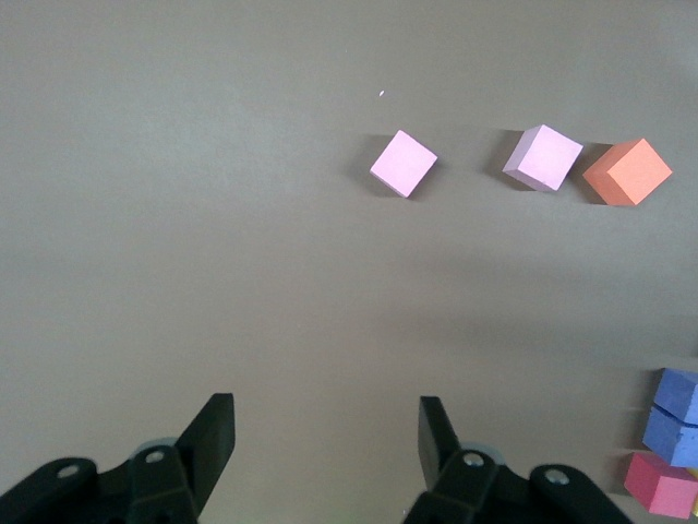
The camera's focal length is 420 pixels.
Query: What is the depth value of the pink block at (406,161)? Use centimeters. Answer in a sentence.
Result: Along the camera's viewing axis, the pink block at (406,161) is 53.5cm out.
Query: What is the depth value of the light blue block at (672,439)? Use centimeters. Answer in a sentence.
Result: Along the camera's viewing axis, the light blue block at (672,439) is 60.4cm out.
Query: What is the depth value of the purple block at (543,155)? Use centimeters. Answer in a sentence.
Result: Along the camera's viewing axis, the purple block at (543,155) is 53.3cm out.
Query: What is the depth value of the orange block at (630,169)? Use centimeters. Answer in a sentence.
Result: Along the camera's viewing axis, the orange block at (630,169) is 53.4cm out.
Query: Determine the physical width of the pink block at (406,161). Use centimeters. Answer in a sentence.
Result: The estimated width of the pink block at (406,161) is 5.9cm.
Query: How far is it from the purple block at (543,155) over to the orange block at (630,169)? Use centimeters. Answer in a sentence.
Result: The estimated distance from the orange block at (630,169) to the purple block at (543,155) is 11.4cm.
